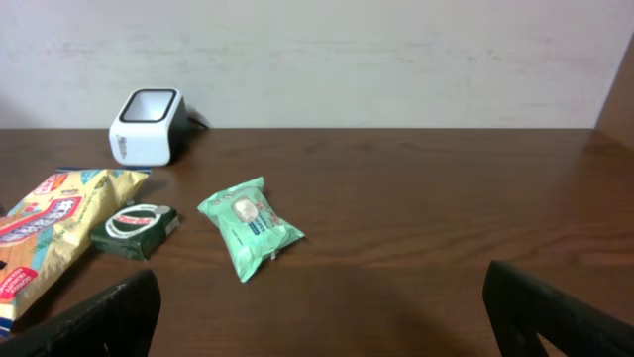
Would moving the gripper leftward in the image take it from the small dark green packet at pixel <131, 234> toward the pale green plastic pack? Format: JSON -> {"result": "no"}
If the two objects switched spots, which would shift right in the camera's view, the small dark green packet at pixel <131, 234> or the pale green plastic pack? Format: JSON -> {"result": "the small dark green packet"}
